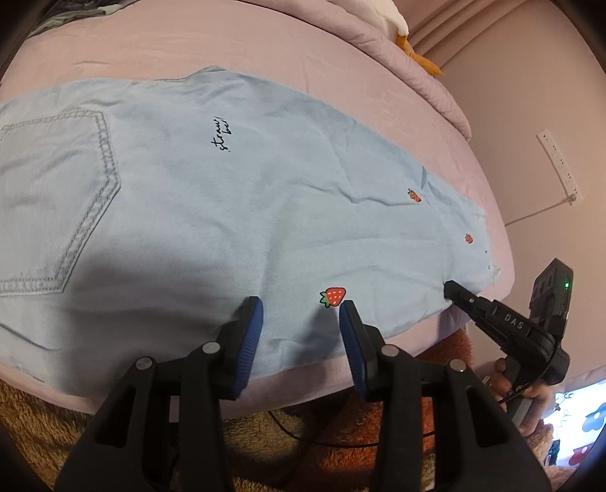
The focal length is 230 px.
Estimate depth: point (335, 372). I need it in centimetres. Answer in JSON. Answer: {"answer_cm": 12.0}
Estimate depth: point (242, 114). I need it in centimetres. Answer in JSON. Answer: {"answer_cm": 14.5}
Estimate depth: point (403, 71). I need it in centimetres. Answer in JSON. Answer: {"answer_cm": 49.5}
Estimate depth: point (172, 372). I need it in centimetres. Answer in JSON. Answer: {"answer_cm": 6.2}
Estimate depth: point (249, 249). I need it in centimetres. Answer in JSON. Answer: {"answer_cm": 11.3}
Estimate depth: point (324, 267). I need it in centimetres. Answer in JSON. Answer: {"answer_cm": 13.3}
